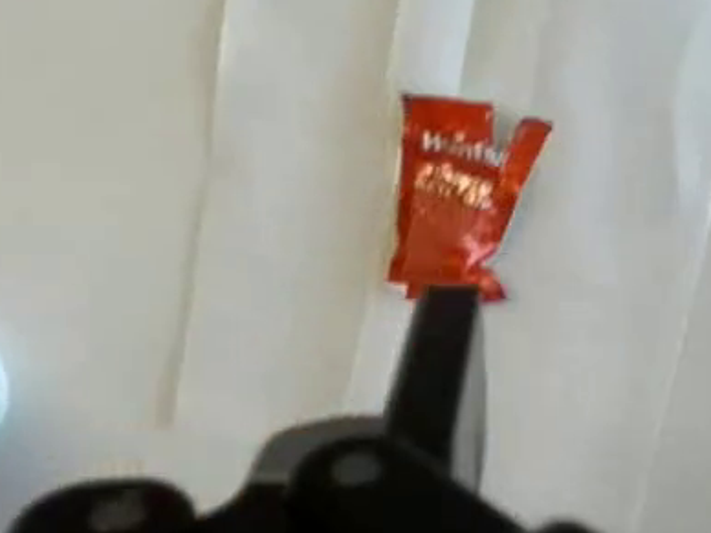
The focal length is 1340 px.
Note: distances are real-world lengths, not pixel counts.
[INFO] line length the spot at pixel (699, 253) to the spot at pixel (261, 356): 0.148 metres
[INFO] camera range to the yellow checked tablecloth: can't see any yellow checked tablecloth
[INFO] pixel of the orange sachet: (455, 196)
